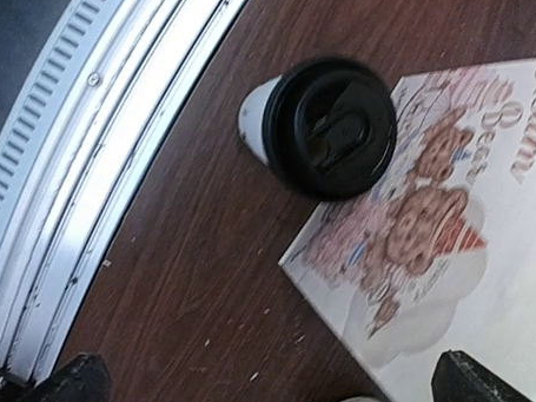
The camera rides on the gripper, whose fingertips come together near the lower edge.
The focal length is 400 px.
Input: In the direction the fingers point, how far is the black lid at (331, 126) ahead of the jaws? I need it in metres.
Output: 0.143
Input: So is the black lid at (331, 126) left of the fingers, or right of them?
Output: right
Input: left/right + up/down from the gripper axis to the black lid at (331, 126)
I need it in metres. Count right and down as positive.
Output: [0.034, -0.023]
